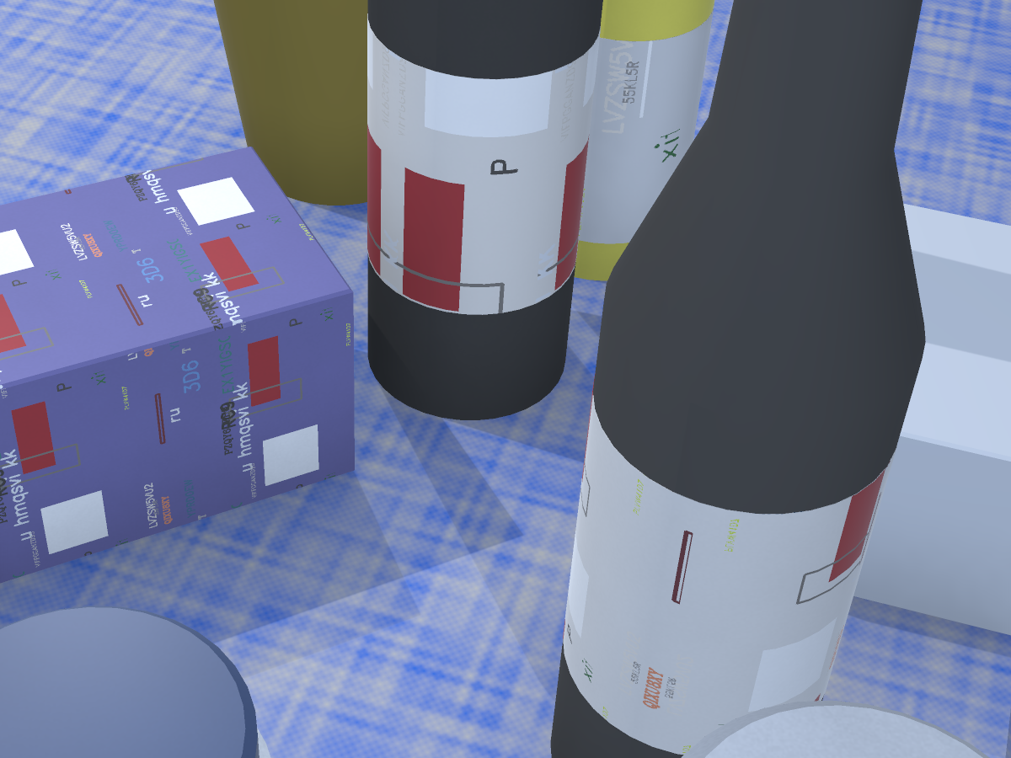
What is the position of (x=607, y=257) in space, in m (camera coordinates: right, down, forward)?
(0.032, -0.039, 0.536)

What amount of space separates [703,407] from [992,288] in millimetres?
185

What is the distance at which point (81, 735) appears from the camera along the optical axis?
0.286m

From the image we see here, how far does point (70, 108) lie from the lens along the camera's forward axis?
1.965 feet

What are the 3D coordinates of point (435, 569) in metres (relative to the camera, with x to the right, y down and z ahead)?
(-0.018, 0.050, 0.448)

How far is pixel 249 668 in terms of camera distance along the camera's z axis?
0.420 meters

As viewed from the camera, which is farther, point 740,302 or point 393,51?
point 393,51

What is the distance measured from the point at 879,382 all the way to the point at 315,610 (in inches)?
7.42

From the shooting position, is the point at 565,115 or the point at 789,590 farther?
the point at 565,115

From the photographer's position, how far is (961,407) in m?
0.416

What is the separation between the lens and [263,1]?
0.506 meters

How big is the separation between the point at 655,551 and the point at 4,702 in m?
0.122

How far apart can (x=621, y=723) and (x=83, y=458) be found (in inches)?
6.01

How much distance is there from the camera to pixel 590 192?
1.707 ft

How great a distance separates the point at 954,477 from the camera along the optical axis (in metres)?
0.412

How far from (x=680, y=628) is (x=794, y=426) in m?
0.059

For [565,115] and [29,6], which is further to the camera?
[29,6]

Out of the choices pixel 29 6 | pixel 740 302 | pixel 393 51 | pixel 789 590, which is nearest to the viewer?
pixel 740 302

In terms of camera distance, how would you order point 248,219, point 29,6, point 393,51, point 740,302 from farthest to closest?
point 29,6 → point 248,219 → point 393,51 → point 740,302

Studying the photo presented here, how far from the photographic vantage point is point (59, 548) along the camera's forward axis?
1.434ft

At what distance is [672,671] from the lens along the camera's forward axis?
34.3 centimetres

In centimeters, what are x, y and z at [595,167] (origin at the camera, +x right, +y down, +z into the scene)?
(2.7, -6.4, 51.4)

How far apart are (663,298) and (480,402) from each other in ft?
0.636
